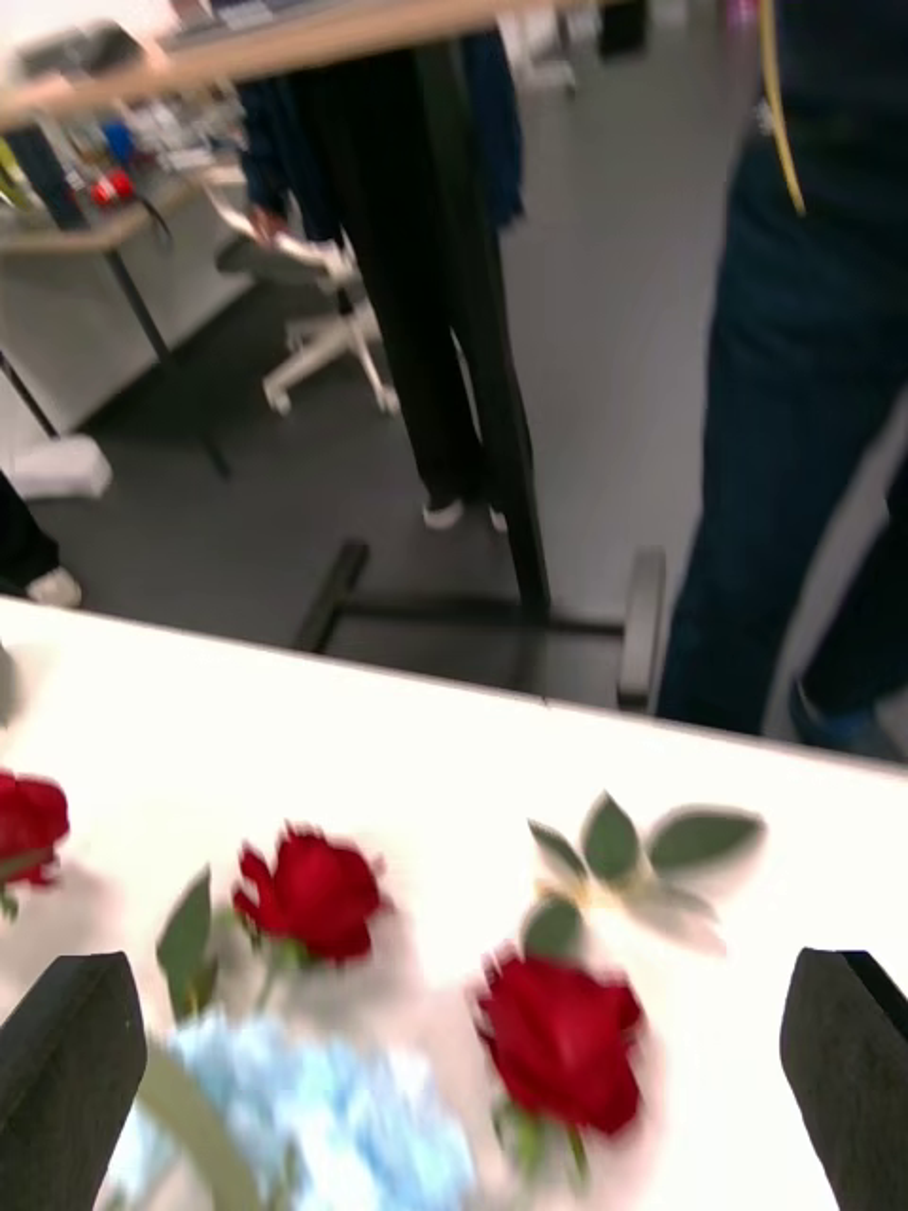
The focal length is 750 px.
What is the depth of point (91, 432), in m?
2.597
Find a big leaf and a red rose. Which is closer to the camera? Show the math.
Big leaf: at (610, 842), depth ≈ 44.1 cm
Red rose: at (553, 1041), depth ≈ 33.0 cm
Depths: 33.0 < 44.1
Closer to the camera: red rose
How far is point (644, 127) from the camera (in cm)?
351.5
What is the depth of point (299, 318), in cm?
286.7
